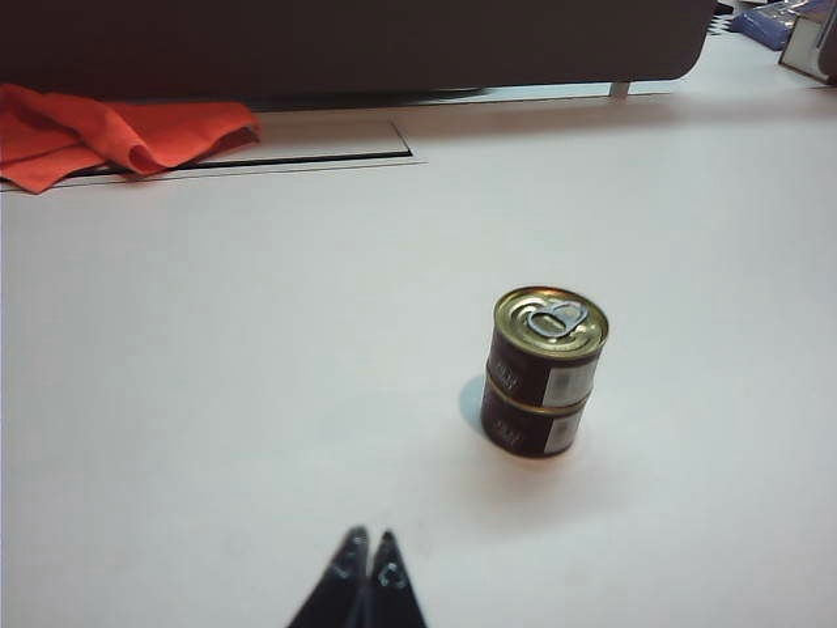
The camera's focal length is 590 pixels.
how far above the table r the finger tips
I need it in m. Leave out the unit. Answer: 0.156
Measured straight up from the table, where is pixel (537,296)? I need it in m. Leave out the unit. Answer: 0.074
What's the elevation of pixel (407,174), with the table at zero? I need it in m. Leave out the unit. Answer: 0.000
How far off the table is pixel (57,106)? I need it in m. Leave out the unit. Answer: 0.036
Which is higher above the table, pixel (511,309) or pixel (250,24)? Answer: pixel (250,24)
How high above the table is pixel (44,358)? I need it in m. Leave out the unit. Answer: 0.000
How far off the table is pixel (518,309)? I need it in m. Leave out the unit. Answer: 0.073
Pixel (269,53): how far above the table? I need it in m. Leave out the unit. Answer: 0.065
